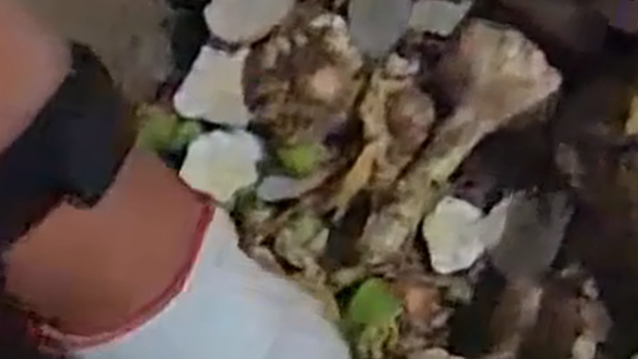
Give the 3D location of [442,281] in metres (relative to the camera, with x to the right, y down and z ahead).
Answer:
(0.050, 0.040, 0.433)

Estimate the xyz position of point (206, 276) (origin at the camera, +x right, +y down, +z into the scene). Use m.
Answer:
(-0.034, 0.030, 0.348)

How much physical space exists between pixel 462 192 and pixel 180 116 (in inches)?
4.68

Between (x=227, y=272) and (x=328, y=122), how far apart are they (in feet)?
0.346

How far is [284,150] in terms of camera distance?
1.454ft

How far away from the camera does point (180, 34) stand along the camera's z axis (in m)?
0.477

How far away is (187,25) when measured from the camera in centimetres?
47.7

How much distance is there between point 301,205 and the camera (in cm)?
42.8

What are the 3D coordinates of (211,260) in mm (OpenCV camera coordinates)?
(-33, 25, 348)

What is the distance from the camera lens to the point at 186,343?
345 millimetres

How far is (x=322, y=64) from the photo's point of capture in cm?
43.0

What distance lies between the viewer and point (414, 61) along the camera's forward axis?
43.5 cm

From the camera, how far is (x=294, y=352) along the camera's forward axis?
360 mm

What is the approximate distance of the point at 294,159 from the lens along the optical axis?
0.443 meters

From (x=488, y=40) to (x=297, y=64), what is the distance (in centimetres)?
7.7
